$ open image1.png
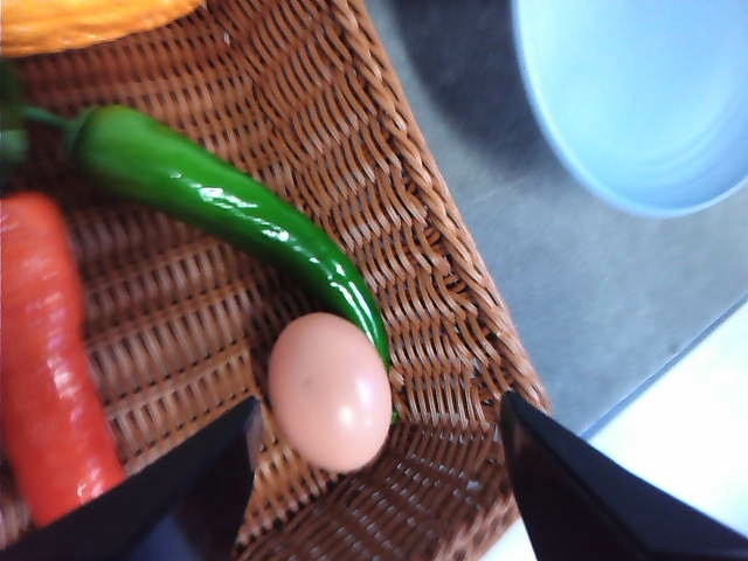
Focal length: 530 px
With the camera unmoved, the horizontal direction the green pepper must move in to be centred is right.
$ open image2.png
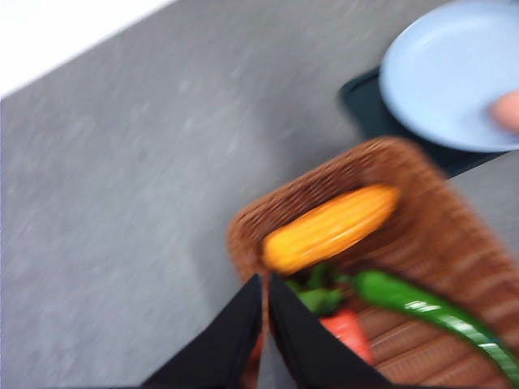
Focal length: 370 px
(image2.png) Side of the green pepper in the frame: right.
